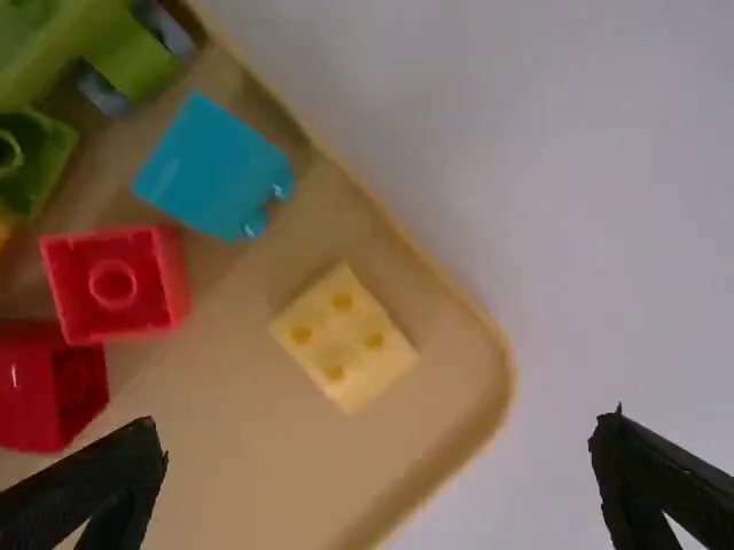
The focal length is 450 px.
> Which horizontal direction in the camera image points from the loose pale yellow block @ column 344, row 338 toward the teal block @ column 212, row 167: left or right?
Left
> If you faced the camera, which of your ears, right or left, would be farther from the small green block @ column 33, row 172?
Left
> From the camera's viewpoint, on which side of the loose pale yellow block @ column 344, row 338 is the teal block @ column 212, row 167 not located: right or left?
Right
